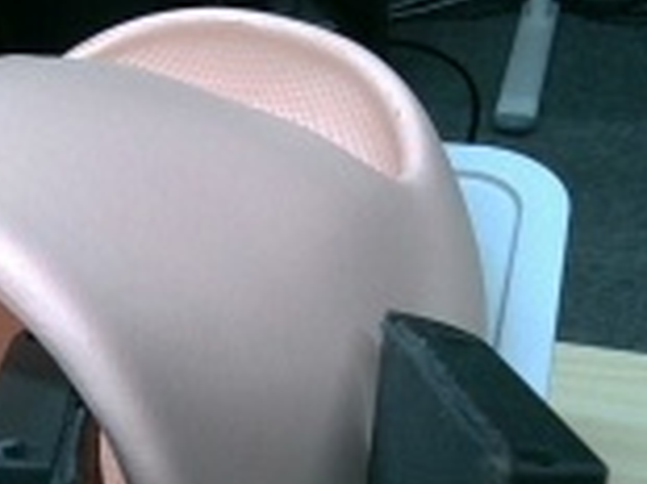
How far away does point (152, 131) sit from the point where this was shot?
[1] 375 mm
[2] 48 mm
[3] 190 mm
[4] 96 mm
[4]
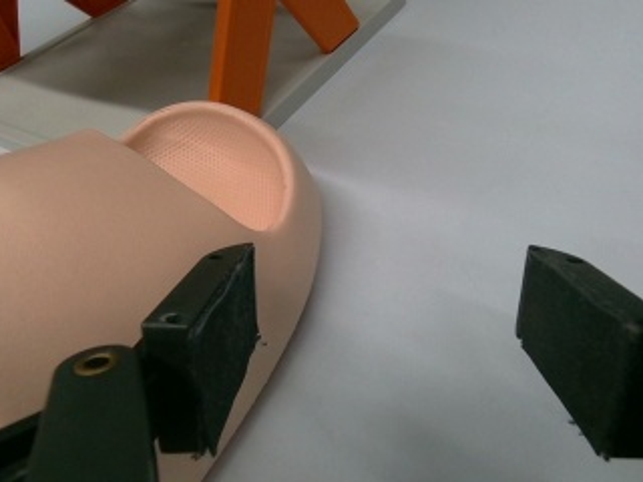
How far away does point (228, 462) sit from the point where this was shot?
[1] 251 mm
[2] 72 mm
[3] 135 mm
[3]
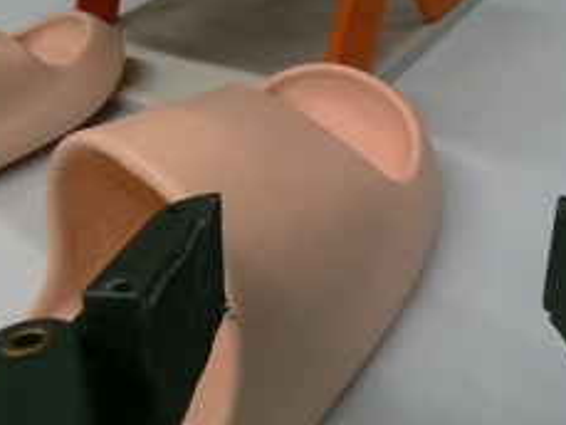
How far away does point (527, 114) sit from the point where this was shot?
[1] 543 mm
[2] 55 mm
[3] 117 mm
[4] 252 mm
[4]
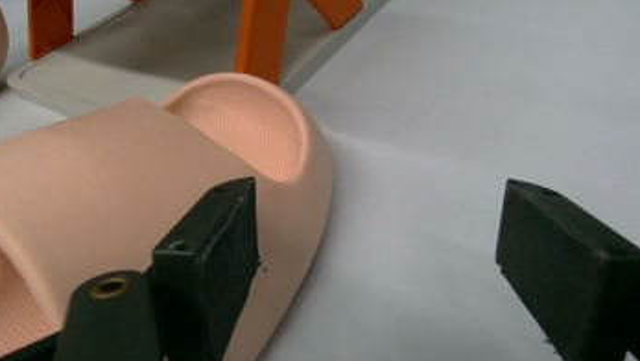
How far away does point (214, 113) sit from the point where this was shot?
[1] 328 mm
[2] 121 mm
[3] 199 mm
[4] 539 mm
[3]
